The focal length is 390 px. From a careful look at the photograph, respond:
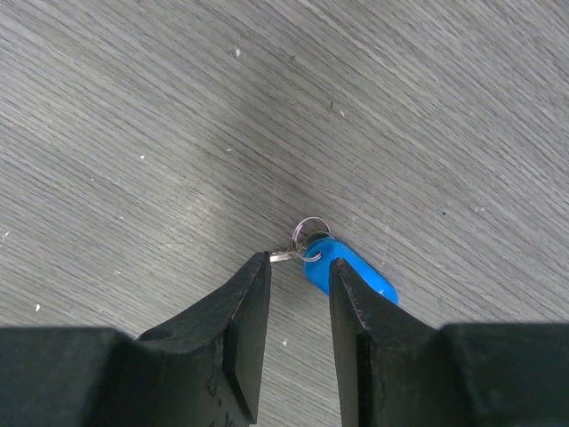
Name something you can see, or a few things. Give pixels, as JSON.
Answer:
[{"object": "blue-tagged key", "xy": [337, 250]}]

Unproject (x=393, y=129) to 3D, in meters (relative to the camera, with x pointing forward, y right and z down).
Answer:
(0.151, 0.043, -0.033)

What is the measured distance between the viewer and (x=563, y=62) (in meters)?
0.15

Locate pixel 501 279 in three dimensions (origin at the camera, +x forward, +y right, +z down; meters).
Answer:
(0.170, 0.100, 0.030)

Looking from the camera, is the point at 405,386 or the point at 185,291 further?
the point at 185,291

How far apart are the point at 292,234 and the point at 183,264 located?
0.153 feet

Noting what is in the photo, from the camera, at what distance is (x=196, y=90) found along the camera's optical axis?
0.14 meters

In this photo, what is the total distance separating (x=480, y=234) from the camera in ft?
0.54

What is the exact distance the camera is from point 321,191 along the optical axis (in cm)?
15.6

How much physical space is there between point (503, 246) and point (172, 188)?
144 millimetres

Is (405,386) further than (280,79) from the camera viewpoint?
No

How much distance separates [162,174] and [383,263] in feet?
0.32

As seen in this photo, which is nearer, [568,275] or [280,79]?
[280,79]

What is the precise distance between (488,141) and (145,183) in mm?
139

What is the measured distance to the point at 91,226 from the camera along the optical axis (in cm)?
15.5

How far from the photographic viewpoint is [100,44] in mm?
139

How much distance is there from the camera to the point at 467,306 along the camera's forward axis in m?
0.17

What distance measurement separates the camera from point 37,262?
158mm
